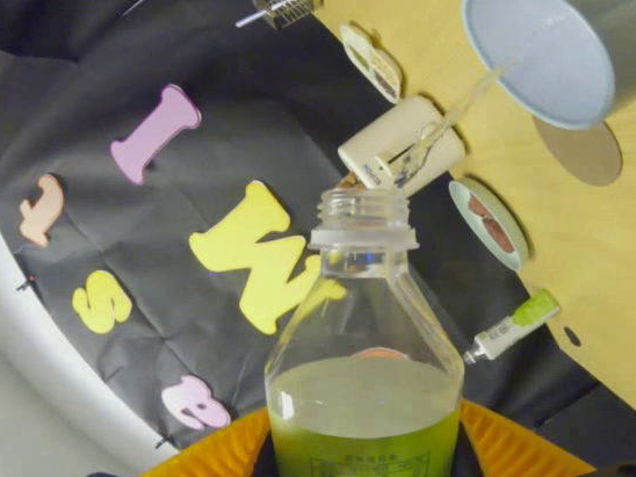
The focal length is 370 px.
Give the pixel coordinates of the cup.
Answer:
[583, 33]

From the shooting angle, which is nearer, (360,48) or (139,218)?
(360,48)

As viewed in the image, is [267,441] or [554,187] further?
[554,187]

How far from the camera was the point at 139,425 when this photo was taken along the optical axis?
1221 millimetres

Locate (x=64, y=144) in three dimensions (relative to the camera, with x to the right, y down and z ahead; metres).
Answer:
(-0.819, -0.342, 0.946)

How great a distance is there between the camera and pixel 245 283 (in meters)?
0.953

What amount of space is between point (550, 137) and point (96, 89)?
44.59 inches

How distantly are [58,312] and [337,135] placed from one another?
1243 mm

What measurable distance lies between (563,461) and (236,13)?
1047mm

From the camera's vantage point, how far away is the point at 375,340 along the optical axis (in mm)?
99

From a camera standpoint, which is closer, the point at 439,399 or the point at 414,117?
the point at 439,399

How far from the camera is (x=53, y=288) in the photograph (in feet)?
3.667

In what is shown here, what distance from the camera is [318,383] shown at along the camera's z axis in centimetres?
9.7

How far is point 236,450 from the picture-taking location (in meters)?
0.100

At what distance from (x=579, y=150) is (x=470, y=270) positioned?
1.821ft

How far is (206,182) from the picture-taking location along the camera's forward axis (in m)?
0.901

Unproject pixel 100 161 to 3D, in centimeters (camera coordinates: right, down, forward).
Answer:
(-64.7, -25.7, 94.2)

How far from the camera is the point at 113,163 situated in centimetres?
93.6

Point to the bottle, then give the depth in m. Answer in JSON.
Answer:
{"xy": [363, 427], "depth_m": 0.089}
